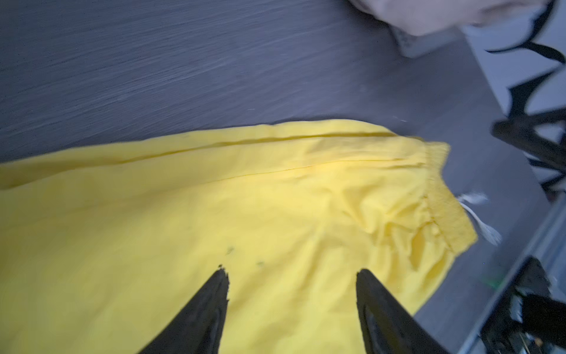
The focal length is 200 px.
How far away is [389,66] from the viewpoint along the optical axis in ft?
1.080

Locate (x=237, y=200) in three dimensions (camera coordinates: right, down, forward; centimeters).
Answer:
(-5.2, 2.5, 23.4)

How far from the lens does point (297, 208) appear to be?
0.835ft

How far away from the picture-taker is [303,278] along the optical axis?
233 mm

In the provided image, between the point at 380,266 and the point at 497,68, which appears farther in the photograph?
the point at 497,68

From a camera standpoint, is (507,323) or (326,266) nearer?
(326,266)

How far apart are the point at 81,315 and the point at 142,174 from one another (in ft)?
0.401

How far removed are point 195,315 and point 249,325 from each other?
17.3 cm

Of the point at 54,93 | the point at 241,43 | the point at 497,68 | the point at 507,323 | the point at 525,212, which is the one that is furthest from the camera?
the point at 497,68

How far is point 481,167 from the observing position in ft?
1.198

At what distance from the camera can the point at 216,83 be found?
24.3 cm

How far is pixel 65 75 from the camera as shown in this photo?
0.201m

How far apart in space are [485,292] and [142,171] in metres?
0.531

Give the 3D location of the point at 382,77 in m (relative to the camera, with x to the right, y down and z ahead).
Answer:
(0.167, -0.157, 0.322)

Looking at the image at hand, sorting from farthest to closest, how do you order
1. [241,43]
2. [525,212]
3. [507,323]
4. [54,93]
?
[525,212], [507,323], [241,43], [54,93]

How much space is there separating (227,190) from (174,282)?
0.099 meters

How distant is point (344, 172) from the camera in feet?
0.860

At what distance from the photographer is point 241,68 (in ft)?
0.834

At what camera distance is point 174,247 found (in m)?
0.210

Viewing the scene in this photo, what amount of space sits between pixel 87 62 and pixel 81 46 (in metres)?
0.017

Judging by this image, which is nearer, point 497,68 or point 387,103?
point 387,103

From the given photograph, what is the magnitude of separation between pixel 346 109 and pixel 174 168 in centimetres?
24.2

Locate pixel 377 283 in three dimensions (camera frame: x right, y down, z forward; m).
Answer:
(0.039, 0.041, 0.082)
